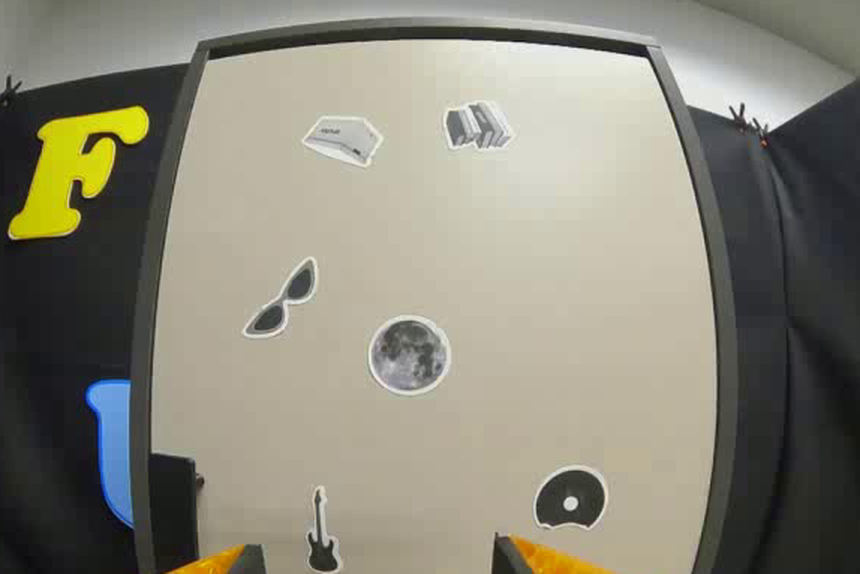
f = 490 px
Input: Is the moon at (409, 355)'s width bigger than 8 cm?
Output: nope
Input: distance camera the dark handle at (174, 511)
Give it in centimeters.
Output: The dark handle at (174, 511) lies at roughly 26.1 cm from the camera.
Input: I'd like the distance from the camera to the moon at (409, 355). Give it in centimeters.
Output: The moon at (409, 355) appears at a camera distance of 26.3 cm.
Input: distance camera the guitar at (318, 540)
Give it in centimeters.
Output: The guitar at (318, 540) appears at a camera distance of 25.3 cm.
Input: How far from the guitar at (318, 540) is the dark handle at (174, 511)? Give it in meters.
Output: In the real scene, the dark handle at (174, 511) and the guitar at (318, 540) are separated by 0.090 m, point to point.
